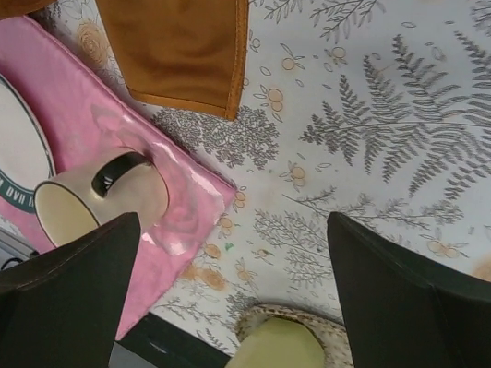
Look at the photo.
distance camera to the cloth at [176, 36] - 26.4 centimeters
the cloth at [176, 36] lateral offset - Left 4.2 centimeters
